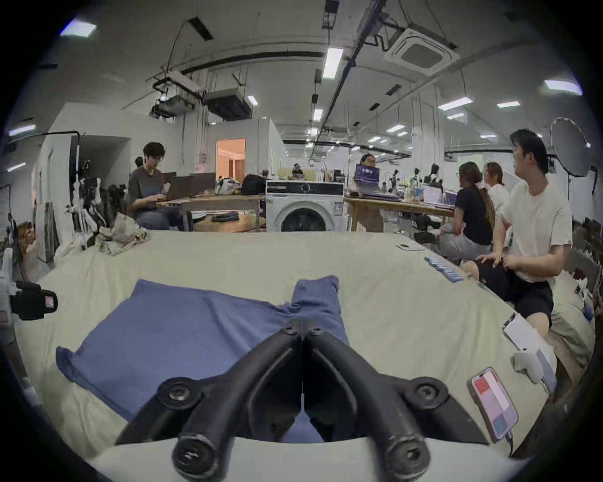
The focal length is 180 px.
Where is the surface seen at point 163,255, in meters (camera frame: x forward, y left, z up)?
(0.597, 0.573, -0.059)

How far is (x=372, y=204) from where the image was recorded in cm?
126.3

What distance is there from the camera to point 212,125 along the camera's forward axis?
4959 mm

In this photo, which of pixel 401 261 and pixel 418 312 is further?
pixel 401 261

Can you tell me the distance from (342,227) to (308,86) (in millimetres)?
7337

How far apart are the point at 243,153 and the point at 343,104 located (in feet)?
16.670

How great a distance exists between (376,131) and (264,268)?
29.436 ft

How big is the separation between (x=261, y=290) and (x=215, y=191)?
1282 mm

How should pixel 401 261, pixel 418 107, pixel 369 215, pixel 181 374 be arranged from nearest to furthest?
1. pixel 181 374
2. pixel 401 261
3. pixel 369 215
4. pixel 418 107

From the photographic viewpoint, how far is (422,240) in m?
1.371

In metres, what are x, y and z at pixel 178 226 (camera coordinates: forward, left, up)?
(1.515, 1.233, 0.150)

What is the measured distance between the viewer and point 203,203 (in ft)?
4.218

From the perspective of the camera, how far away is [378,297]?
16.65 inches

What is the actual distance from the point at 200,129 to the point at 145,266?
641.3 cm

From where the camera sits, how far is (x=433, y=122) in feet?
13.719

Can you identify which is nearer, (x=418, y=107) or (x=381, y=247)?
(x=381, y=247)

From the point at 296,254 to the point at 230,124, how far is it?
6.498m

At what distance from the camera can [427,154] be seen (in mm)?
4646

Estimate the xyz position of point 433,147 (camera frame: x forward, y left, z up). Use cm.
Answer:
(449.5, -457.8, 323.9)

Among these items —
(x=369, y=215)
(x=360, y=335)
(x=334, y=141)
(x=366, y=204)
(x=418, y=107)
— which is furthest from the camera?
(x=334, y=141)

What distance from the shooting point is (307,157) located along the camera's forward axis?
742.9 centimetres

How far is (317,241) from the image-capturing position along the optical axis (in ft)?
2.780
